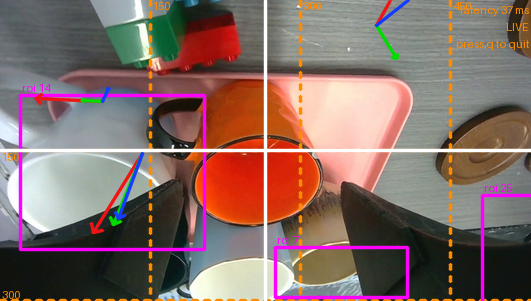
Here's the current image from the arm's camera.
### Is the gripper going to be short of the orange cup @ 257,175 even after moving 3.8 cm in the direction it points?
yes

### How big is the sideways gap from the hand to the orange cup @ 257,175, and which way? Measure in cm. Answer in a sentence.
The lateral move that lines the hand up with the orange cup @ 257,175 is 0.5 cm left.

